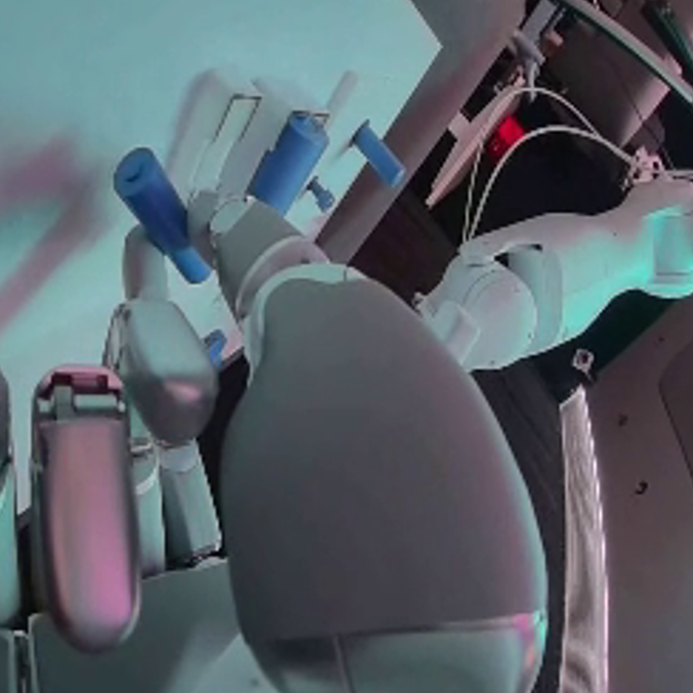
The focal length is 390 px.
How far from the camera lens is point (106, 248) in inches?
5.30

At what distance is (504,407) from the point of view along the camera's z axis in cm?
230.9

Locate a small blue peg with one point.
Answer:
[160,203]

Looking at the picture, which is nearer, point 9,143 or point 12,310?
point 9,143

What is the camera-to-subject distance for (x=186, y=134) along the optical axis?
0.131 m

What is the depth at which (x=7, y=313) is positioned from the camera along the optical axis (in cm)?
10.4

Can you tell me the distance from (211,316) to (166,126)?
0.209 metres

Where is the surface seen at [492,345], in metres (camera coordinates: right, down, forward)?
(0.142, -0.001, 0.368)

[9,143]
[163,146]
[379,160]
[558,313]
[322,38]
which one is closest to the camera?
[9,143]

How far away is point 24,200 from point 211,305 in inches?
8.50

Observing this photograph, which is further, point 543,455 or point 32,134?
point 543,455

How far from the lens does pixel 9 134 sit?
0.216 feet

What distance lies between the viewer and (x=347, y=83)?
0.213 metres

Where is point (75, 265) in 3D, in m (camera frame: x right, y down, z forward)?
(-0.106, -0.027, 0.124)

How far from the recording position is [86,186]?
0.340ft

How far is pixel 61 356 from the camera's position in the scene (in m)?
0.153

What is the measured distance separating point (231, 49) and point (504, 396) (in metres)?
2.496

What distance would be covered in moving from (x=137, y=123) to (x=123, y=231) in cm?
4.6
